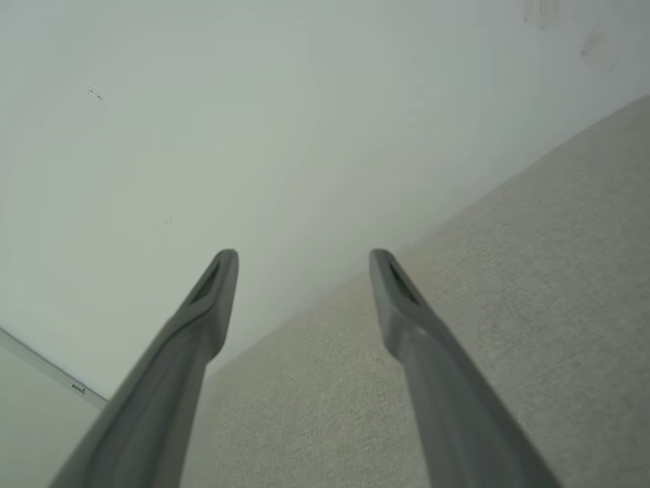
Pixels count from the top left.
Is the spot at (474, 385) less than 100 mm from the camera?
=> Yes.
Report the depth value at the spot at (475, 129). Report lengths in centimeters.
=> Approximately 56.9 cm.
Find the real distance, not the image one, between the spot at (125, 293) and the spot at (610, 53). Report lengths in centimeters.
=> Just about 103.3 cm.
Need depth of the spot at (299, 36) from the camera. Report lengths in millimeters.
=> Around 518 mm.
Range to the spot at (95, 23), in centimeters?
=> Approximately 51.6 cm.
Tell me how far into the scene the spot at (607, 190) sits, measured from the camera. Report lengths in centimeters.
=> Maybe 30.3 cm.
